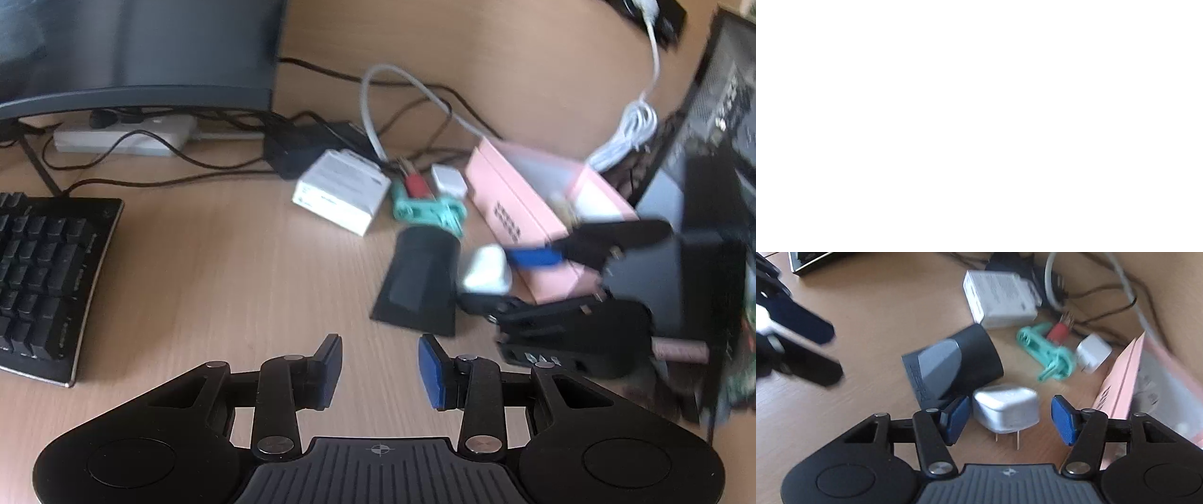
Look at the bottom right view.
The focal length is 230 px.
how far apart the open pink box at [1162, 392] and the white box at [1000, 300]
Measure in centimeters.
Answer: Approx. 22.8 centimeters
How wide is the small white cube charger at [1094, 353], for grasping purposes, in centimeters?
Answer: Approx. 3.6 centimeters
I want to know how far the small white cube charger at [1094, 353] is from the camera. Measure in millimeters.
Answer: Approx. 255 millimeters
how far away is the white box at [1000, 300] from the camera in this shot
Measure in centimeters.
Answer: Approx. 24.7 centimeters
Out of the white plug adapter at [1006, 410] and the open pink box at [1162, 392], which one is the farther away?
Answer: The open pink box
